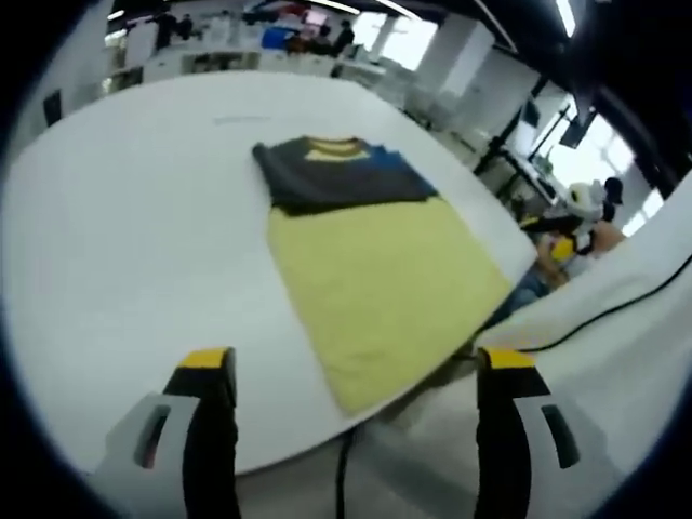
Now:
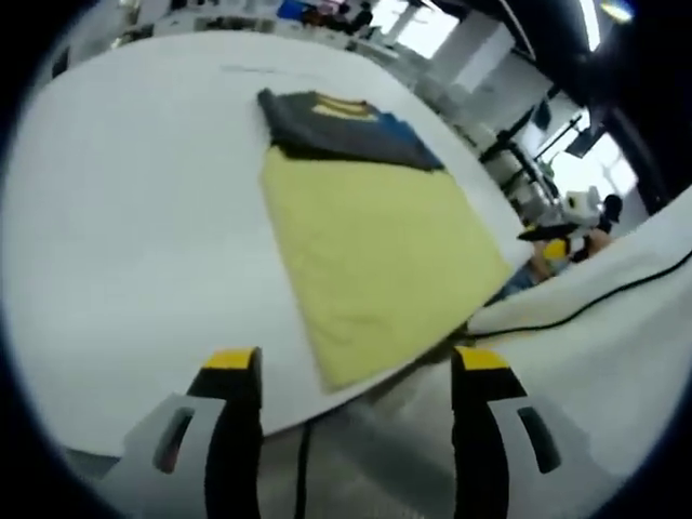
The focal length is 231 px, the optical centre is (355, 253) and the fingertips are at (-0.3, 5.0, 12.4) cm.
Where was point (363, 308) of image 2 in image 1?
[370, 345]
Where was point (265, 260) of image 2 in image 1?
[279, 313]
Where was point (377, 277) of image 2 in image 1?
[381, 316]
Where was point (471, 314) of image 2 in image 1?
[473, 334]
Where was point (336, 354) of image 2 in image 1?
[349, 386]
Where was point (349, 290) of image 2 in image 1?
[357, 331]
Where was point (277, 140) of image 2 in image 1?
[277, 201]
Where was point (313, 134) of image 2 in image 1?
[310, 188]
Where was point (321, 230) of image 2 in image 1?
[327, 282]
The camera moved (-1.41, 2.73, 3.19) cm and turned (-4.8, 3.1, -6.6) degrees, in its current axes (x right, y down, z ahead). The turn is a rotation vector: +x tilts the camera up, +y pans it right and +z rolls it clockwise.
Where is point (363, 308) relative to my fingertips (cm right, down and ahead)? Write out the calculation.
In image 1: (370, 345)
Lens distortion: too large to triangulate
Depth ~ 19.0 cm
Right of the camera = (x - centre x) * depth / focal length = (363 - 355) * 19.0 / 231 = 0.7 cm
Down from the camera = (y - centre y) * depth / focal length = (308 - 253) * 19.0 / 231 = 4.5 cm
Offset = (right, down, depth) - fingertips = (0.7, 4.5, 19.0) - (-0.3, 5.0, 12.4) = (1.0, -0.5, 6.6) cm
Between the fingers? no
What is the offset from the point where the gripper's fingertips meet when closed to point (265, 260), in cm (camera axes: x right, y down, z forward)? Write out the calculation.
In image 1: (279, 313)
Lens distortion: too large to triangulate
Depth ~ 17.1 cm
Right of the camera ~ -7.0 cm
Down from the camera ~ 0.5 cm
Offset = (right, down, depth) - fingertips = (-7.0, 0.5, 17.1) - (-0.3, 5.0, 12.4) = (-6.7, -4.5, 4.7) cm
Between the fingers? no
